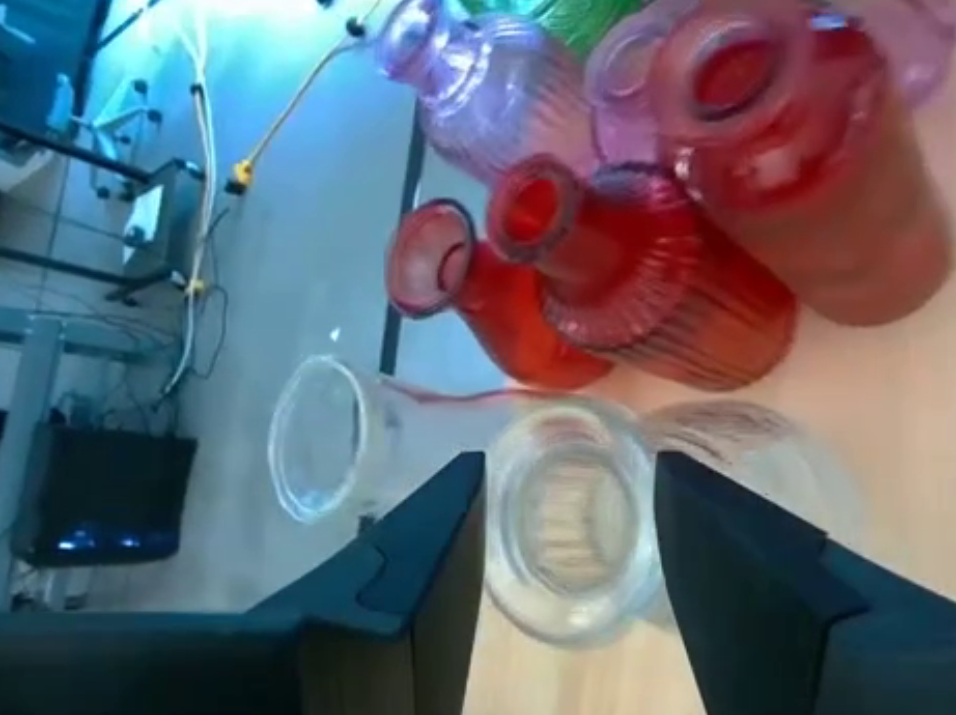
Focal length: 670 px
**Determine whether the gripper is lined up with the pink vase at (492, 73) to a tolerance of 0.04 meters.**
no

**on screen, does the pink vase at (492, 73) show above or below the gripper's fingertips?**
above

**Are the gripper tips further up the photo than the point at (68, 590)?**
yes

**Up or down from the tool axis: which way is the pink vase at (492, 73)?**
up

